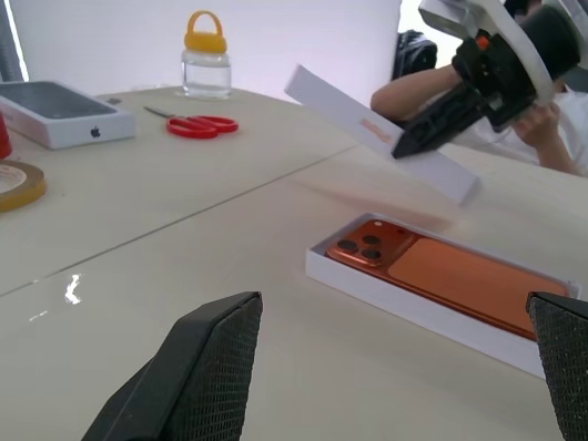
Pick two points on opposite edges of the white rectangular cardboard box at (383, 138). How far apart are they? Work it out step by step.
Actual size ≈ 18.7 cm
Endpoints: (290, 80), (473, 194)
Size in the image = √((473 - 290)² + (194 - 80)²) = 216 px
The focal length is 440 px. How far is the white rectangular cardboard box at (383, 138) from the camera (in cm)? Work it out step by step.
Depth = focal length · actual size / size in the image = 440 · 18.7 / 216 = 38.1 cm
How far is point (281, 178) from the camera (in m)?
0.469
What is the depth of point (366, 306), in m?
0.295
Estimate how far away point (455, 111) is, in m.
0.338
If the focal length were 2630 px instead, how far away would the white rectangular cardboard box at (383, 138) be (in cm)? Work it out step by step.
Depth = focal length · actual size / size in the image = 2630 · 18.7 / 216 = 227.7 cm
